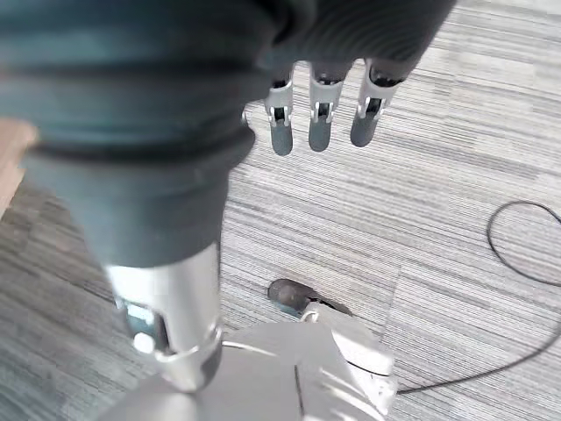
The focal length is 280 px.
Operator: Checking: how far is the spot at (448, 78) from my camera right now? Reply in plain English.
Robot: Somewhere near 667 millimetres.
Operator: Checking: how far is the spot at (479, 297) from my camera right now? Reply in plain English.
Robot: Somewhere near 553 millimetres.
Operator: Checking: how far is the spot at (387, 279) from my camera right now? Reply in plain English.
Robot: Somewhere near 577 millimetres.
